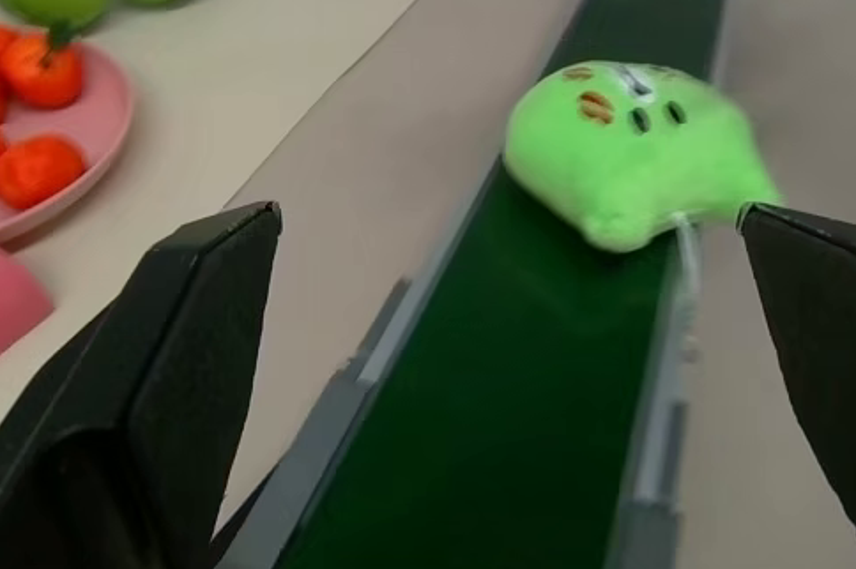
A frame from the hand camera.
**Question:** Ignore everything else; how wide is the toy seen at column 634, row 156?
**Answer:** 9.2 cm

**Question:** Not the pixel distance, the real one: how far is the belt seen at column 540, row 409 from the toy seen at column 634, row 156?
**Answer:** 9.5 cm

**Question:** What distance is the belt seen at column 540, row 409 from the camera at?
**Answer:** 22.1 cm

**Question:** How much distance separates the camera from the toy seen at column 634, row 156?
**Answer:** 25.2 cm

